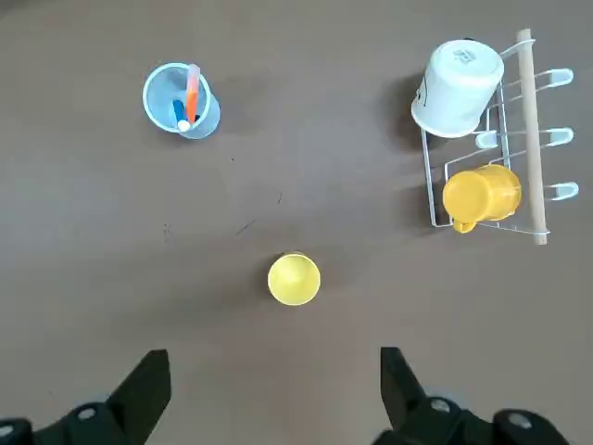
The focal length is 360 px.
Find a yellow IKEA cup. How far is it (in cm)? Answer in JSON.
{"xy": [485, 194], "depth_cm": 42.7}
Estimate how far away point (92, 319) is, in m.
0.60
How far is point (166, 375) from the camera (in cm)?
13.9
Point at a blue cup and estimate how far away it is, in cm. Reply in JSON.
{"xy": [165, 83], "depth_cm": 49.6}
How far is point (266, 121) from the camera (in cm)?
57.1
